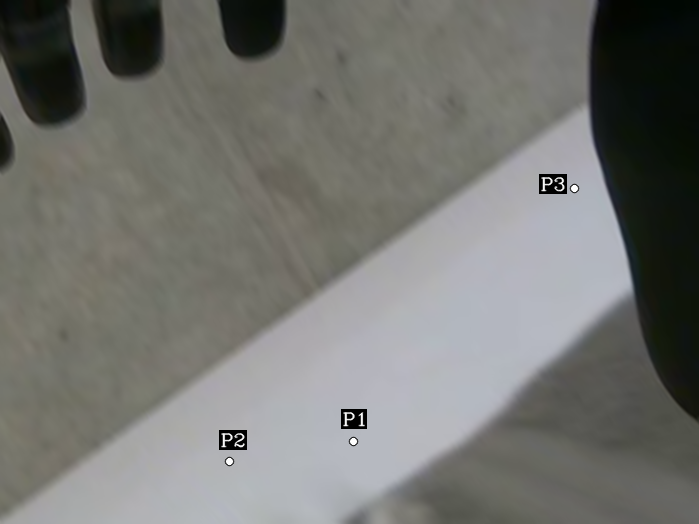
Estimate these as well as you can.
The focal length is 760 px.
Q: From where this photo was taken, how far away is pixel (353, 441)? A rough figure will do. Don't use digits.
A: Thirty-eight centimetres.
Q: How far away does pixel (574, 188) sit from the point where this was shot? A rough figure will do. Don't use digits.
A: Fifty-six centimetres.
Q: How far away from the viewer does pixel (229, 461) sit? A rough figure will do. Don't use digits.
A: Forty-five centimetres.
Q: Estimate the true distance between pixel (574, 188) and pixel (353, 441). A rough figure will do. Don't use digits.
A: Twenty-eight centimetres.
